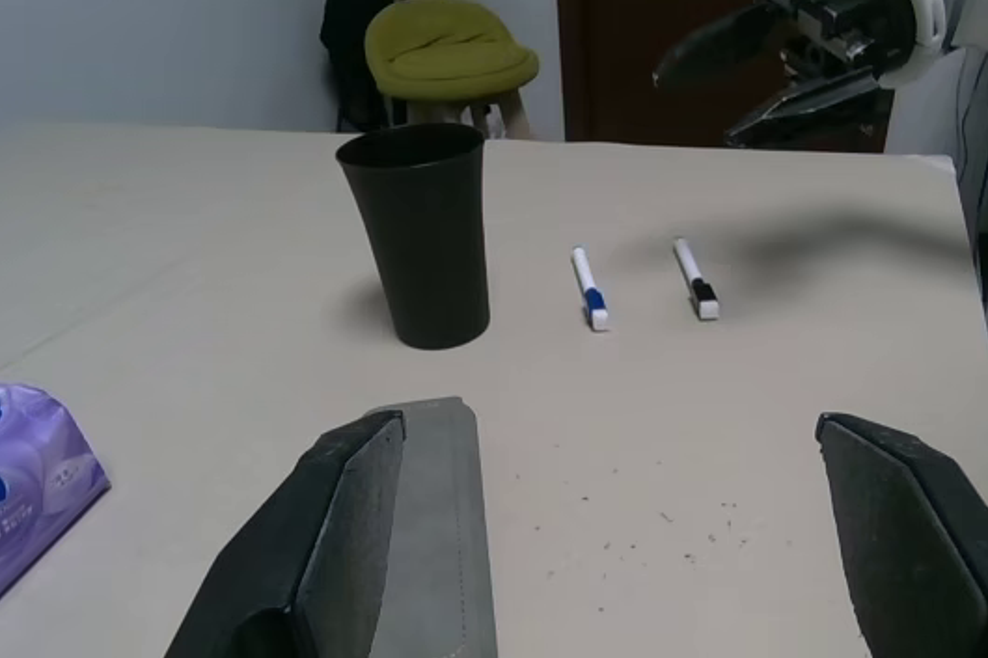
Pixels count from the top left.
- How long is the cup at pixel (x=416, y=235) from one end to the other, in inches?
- around 5.1 inches
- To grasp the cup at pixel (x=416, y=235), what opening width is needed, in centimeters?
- around 6.4 centimeters
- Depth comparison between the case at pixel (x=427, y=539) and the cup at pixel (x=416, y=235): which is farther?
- the cup
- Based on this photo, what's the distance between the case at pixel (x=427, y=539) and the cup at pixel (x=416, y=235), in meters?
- around 0.181 meters
